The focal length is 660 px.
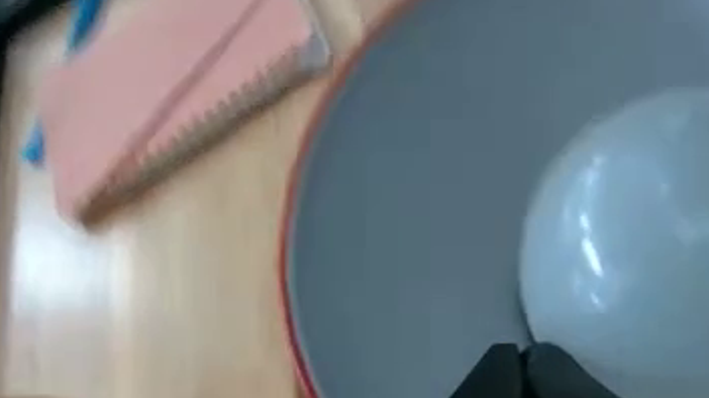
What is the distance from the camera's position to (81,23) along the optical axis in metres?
0.506

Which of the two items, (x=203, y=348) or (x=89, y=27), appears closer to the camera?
(x=203, y=348)

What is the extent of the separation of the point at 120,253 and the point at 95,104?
109 millimetres

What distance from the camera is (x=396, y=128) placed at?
6.52 inches

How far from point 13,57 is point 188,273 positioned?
30.0 centimetres

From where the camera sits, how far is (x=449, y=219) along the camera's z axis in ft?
0.533

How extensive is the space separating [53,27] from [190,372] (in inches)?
13.15

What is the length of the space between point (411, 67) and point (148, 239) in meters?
0.242

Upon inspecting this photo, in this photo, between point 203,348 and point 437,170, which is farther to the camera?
point 203,348

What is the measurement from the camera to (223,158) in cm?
36.8

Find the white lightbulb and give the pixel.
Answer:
(703, 277)

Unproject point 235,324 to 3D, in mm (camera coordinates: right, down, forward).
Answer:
(-54, 58, 310)

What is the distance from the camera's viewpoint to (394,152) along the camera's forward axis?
0.165 metres

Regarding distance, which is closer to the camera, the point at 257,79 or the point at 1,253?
the point at 257,79

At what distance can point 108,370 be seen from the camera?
0.340 m

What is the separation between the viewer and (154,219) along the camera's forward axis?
37.5cm

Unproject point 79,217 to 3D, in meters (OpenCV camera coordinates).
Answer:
(-0.151, 0.012, 0.397)

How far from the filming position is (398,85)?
167 millimetres
